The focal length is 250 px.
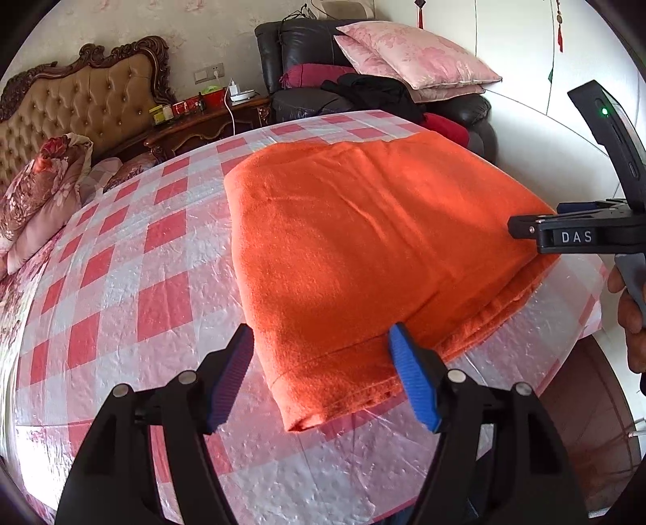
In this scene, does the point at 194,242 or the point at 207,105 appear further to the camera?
the point at 207,105

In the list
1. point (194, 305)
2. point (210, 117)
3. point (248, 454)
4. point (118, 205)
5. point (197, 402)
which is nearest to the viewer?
point (197, 402)

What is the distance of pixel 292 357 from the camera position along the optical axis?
123 mm

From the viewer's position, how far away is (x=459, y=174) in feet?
0.760

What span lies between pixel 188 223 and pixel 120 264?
4.03 inches

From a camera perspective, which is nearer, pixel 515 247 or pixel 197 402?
pixel 197 402

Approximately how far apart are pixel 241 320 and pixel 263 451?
9.4cm

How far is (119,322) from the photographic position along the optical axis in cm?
17.4

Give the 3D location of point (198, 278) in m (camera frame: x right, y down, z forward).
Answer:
(-0.109, 0.011, 0.202)

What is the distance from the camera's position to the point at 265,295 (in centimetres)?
15.2

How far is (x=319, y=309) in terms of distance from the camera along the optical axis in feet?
0.470

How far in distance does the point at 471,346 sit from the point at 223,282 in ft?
0.649

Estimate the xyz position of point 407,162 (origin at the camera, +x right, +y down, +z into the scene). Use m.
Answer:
(0.094, -0.113, 0.246)

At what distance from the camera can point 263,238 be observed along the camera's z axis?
18.5cm

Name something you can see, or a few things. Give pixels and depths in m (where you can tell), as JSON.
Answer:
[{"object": "tufted bed headboard", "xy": [92, 101]}, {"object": "wooden nightstand", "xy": [210, 121], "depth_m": 0.827}, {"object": "red-and-white checked cloth", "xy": [121, 283], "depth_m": 0.206}]

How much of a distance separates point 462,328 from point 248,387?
138 millimetres

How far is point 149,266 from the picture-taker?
0.219 meters

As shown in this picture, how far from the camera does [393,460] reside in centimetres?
10.5
